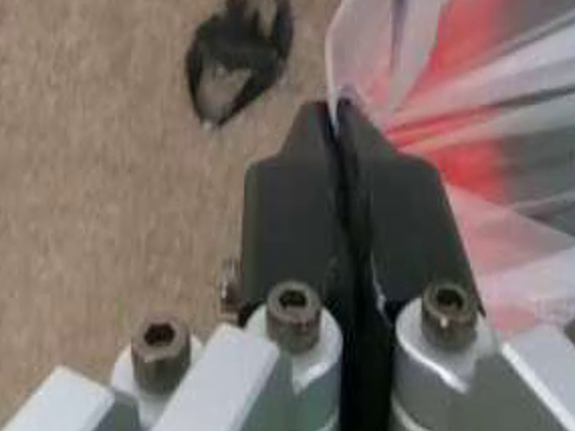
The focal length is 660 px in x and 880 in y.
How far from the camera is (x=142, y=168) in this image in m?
0.454

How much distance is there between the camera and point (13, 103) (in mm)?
445

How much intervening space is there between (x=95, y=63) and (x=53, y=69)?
2.9 centimetres

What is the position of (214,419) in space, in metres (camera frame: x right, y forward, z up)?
(-0.008, 0.071, -0.016)

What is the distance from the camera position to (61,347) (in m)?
0.418

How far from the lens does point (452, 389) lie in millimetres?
85

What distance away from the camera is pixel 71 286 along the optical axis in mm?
427

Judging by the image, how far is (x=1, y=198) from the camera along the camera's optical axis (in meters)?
0.430

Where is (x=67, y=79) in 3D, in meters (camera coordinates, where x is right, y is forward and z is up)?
(-0.156, 0.456, 0.072)

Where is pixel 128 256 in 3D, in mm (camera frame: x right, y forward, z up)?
(-106, 438, -20)

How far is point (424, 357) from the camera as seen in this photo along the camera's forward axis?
0.283 ft

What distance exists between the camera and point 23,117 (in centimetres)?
44.5

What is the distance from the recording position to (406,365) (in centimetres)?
8.8

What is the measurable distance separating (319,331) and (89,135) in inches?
15.42
